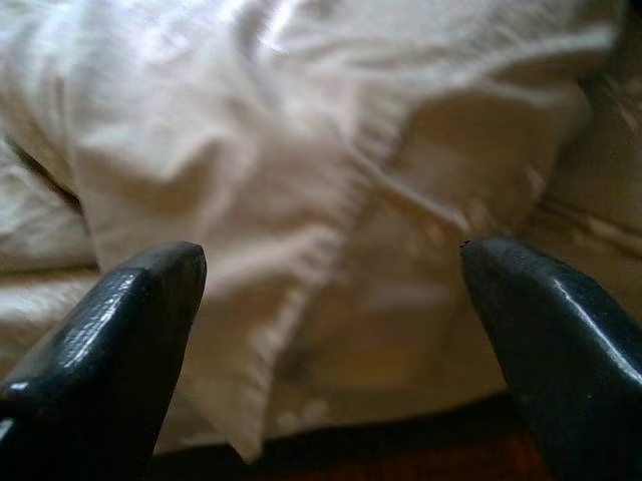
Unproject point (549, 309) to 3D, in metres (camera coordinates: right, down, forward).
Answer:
(0.039, 0.012, 0.069)

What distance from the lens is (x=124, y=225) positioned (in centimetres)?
20.4

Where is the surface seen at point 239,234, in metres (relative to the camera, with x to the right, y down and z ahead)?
(-0.036, -0.001, 0.182)

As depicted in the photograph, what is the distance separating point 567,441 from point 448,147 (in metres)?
0.144

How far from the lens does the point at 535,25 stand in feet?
0.781

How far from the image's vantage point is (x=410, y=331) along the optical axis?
18.6 cm

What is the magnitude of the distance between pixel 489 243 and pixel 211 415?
0.548ft

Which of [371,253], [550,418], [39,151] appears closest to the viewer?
[550,418]

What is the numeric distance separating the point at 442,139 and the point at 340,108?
0.050 metres

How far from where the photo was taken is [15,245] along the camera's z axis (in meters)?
0.287

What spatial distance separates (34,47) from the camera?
0.843 feet

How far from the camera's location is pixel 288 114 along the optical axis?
0.192m

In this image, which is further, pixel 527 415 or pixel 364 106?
pixel 364 106

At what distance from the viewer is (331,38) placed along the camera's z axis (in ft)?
0.742

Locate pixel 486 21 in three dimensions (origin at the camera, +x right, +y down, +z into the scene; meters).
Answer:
(0.096, -0.125, 0.230)

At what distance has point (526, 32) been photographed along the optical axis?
0.233 m

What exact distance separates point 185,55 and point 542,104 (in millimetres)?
204

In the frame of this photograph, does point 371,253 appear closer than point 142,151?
Yes

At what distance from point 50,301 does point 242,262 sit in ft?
0.600

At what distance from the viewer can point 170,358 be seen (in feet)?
0.261

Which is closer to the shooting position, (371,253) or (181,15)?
(371,253)

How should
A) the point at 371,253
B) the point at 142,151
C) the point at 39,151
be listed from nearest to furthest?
the point at 371,253
the point at 142,151
the point at 39,151

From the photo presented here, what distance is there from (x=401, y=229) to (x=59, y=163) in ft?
0.687
